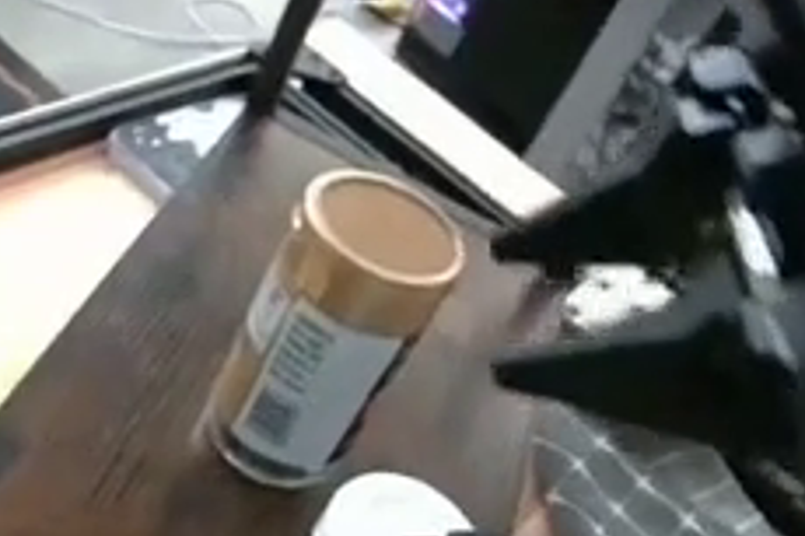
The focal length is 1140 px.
Operator: What's the span of the tan-lidded jar @ (365, 271) along its longest direction? (Unit: centimeters)
Robot: Approx. 12.5 centimetres
Operator: For my lab report, what is the width of the tan-lidded jar @ (365, 271)? (Unit: centimeters)
Robot: Approx. 5.5 centimetres
